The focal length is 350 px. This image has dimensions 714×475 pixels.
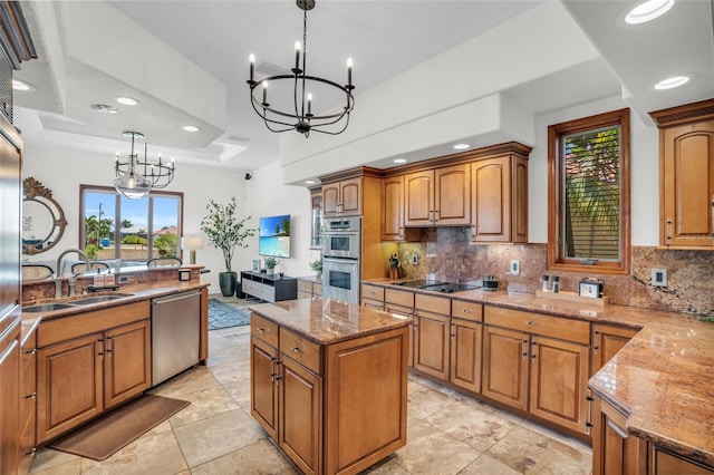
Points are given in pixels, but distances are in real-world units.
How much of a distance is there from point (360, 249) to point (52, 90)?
3.04 meters

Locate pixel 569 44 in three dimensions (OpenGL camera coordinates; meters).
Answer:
(1.46, 1.33, -2.37)

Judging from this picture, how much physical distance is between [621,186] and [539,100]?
988mm

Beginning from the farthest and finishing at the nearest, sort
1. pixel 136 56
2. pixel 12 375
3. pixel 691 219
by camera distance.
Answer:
pixel 136 56 → pixel 691 219 → pixel 12 375

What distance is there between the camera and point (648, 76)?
185cm

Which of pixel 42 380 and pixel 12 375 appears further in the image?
pixel 42 380

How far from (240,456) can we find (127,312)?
5.09ft

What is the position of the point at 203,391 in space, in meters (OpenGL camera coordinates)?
(-1.47, -1.48, -3.31)

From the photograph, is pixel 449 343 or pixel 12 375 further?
pixel 449 343

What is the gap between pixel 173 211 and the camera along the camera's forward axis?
7.96m

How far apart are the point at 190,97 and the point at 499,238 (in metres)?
3.14

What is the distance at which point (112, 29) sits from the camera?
8.16ft

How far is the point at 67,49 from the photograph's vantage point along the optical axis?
85.0 inches

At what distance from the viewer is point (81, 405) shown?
257 cm

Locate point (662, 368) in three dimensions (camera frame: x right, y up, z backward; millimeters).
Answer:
(1314, -565, -1488)

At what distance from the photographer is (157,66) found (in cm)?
285

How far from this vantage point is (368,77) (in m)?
3.66

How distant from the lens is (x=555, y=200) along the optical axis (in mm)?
3227

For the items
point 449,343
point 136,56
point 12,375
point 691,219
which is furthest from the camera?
point 449,343

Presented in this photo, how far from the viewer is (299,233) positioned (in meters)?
6.92

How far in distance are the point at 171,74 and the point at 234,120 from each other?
2.05m

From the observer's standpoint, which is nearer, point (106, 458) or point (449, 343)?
point (106, 458)

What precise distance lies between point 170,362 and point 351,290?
2080 mm
